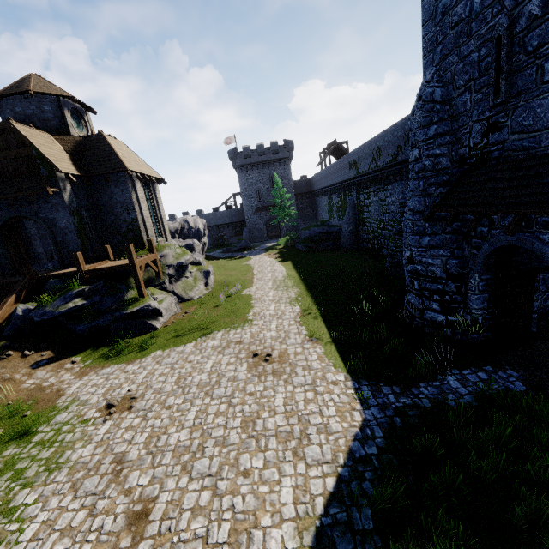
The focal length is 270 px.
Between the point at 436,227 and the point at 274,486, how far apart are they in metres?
10.3

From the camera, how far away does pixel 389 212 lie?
75.3 feet

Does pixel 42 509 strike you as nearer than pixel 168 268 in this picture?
Yes

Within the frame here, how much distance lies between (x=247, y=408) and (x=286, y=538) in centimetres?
357

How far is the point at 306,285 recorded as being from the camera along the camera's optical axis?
20062mm

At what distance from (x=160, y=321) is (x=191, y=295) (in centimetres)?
404

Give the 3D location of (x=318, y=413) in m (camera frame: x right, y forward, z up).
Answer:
(1.28, 7.97, -4.02)

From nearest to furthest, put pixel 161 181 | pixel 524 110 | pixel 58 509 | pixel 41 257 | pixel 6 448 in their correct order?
pixel 58 509
pixel 524 110
pixel 6 448
pixel 41 257
pixel 161 181

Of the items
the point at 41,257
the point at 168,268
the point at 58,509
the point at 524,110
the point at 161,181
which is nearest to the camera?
the point at 58,509

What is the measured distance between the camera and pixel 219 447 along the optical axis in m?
7.23

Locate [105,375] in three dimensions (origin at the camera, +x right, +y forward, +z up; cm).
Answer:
(-724, 1179, -433)

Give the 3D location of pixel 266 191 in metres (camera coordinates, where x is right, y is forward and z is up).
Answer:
(-1.53, 51.47, 15.52)

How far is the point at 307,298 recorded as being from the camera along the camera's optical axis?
17.2 m

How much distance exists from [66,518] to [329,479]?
5858 millimetres

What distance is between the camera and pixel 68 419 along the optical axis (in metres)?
9.32

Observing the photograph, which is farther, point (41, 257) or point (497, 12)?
point (41, 257)

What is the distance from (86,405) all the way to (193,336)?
526cm

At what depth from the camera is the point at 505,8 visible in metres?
7.25

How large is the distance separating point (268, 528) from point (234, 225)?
5374 centimetres

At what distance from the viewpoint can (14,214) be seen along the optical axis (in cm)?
1714

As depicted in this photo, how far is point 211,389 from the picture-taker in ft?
31.7

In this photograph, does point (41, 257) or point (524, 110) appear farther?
point (41, 257)

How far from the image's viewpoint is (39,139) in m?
17.5
